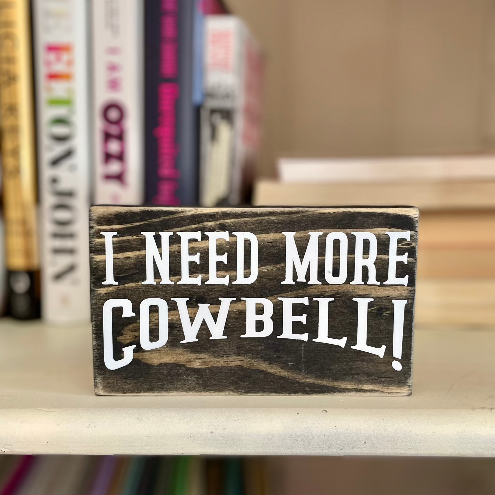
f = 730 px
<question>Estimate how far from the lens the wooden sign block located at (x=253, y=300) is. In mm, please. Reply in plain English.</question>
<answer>In this image, the depth of the wooden sign block located at (x=253, y=300) is roughly 344 mm.</answer>
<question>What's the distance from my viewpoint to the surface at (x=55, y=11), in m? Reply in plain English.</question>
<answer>The surface at (x=55, y=11) is at a depth of 0.432 m.</answer>
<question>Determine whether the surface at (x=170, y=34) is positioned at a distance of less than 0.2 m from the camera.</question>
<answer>no</answer>
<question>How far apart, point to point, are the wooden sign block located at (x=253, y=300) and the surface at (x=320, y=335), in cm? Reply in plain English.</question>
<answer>The direct distance between the wooden sign block located at (x=253, y=300) and the surface at (x=320, y=335) works out to 3.6 cm.</answer>
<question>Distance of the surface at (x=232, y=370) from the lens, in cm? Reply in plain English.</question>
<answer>The distance from the camera to the surface at (x=232, y=370) is 34.4 cm.</answer>
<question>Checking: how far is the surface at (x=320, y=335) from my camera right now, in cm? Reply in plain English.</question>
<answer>The range from the camera to the surface at (x=320, y=335) is 34.4 cm.</answer>
